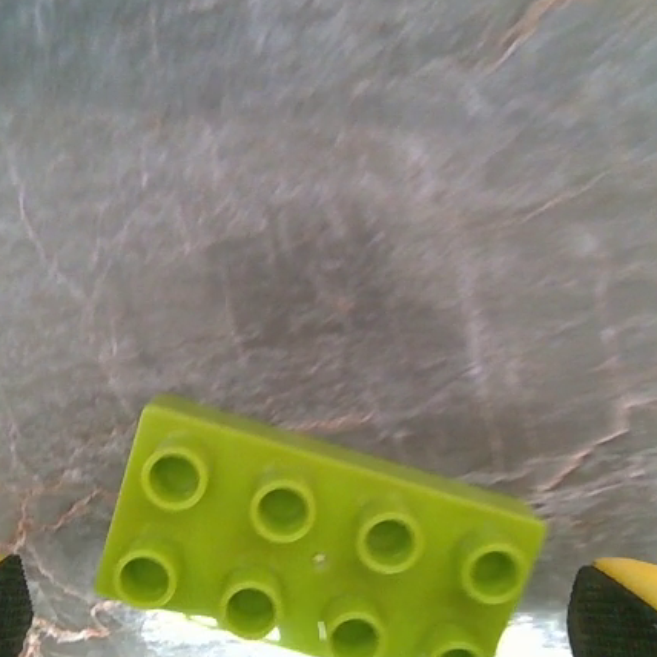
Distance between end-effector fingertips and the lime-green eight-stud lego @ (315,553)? Approximately 0.01 m.
